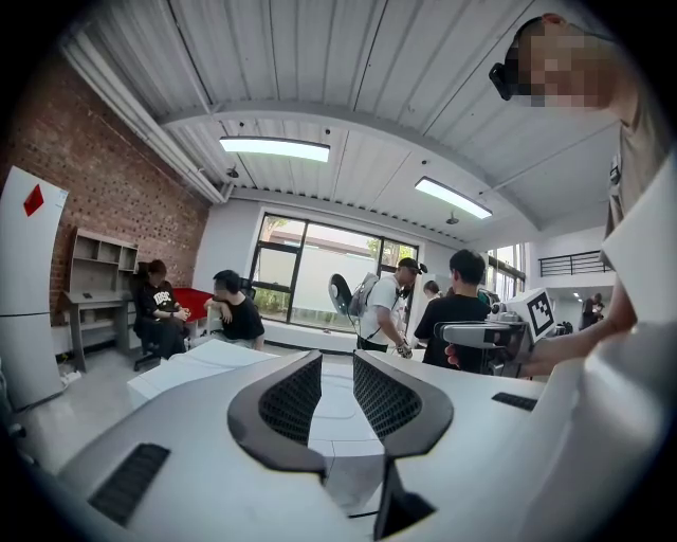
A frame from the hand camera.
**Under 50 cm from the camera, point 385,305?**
No

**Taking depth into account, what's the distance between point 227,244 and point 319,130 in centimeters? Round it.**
~265 cm

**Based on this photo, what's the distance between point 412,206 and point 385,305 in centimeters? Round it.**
Just about 228 cm.

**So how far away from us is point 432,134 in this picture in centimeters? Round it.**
About 121 cm.

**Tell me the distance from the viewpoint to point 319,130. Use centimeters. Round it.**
I'd say 145 cm.

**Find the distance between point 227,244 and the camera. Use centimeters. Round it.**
About 282 cm from the camera.

